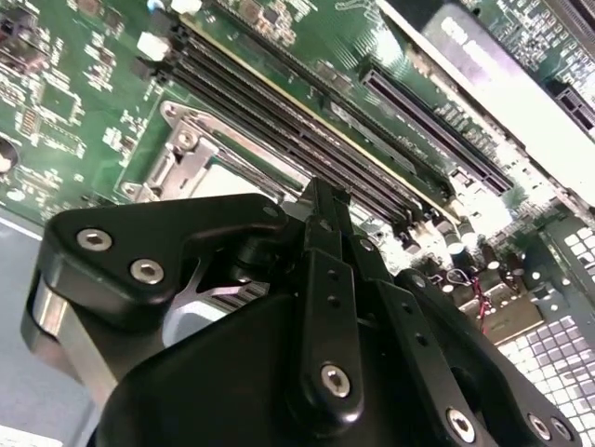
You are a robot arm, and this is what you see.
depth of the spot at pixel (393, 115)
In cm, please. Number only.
16.4
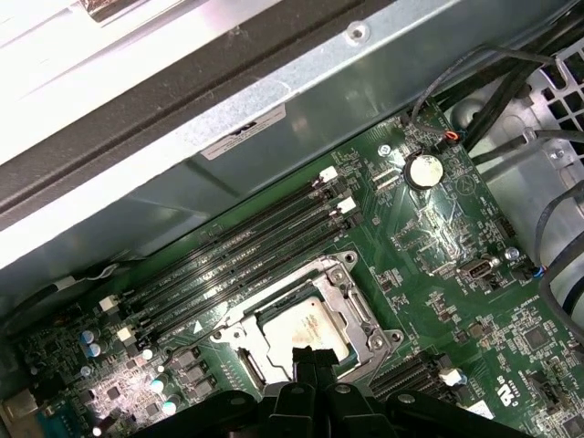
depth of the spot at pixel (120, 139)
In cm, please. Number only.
7.4
